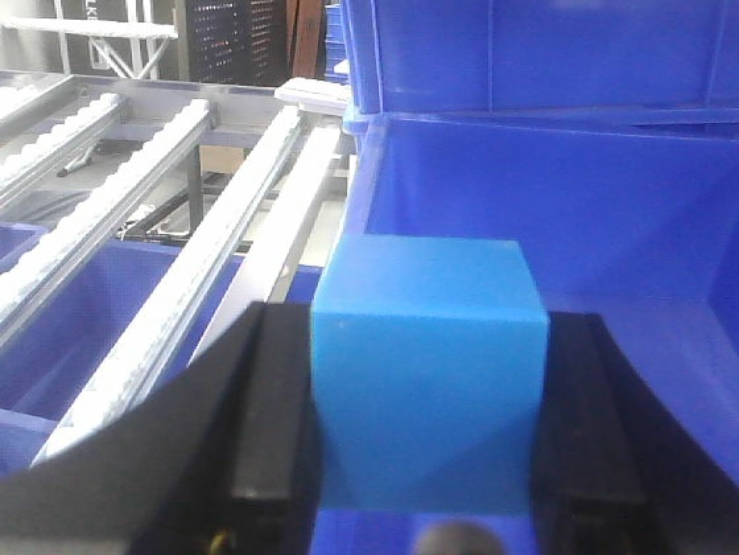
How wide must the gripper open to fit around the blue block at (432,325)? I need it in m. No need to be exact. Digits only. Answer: 0.03
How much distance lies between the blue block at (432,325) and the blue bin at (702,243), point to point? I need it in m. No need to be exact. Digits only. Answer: 0.56
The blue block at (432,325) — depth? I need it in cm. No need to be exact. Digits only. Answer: 9
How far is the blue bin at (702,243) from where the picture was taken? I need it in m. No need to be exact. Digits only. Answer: 0.59
